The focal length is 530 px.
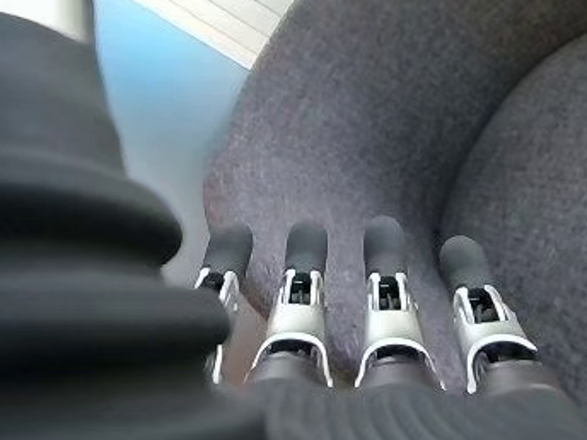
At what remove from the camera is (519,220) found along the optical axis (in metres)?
0.66

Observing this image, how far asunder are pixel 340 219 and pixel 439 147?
0.809ft

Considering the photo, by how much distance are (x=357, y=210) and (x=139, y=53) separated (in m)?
0.48

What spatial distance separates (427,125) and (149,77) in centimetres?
49.2

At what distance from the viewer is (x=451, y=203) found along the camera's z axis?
84.7 cm

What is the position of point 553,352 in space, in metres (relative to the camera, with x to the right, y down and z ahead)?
(0.247, 0.122, 0.531)

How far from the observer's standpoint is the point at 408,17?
32.52 inches

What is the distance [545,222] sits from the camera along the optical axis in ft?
2.01

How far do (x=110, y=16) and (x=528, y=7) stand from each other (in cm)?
68.6

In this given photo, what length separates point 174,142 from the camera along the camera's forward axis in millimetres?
960

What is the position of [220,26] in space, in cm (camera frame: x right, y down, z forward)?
(-25.6, -66.5, 177.2)

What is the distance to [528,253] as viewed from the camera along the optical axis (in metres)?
0.62

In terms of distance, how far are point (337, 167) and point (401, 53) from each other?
226 millimetres

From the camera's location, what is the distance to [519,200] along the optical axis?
677mm

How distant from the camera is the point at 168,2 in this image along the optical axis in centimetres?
173.3

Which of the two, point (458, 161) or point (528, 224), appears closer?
point (528, 224)

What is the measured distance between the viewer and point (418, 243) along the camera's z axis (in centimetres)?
80.3

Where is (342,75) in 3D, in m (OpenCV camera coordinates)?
(0.080, -0.242, 0.870)

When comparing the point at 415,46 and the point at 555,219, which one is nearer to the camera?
the point at 555,219

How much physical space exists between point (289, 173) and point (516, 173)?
0.32 m
